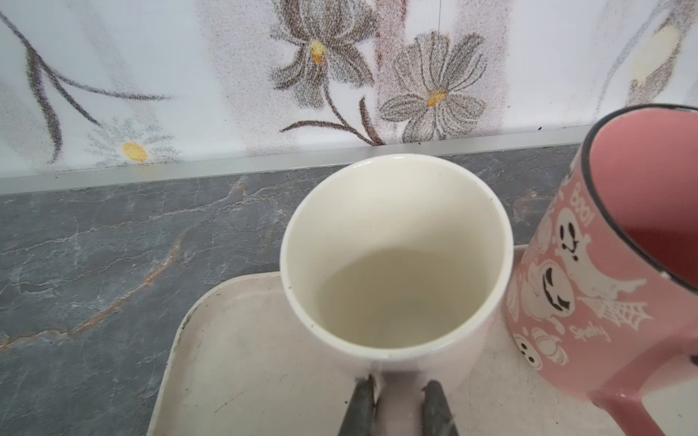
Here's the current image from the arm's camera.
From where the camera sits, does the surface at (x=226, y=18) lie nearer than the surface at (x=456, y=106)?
yes
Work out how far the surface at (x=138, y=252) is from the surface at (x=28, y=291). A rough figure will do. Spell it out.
sixty-seven millimetres
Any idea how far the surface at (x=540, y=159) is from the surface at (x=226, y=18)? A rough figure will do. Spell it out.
two hundred seventy-three millimetres
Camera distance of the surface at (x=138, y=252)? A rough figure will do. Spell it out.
two hundred sixty-five millimetres
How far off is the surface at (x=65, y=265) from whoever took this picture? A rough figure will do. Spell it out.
two hundred sixty-seven millimetres
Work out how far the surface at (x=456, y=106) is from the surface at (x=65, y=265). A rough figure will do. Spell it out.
three hundred thirty-one millimetres
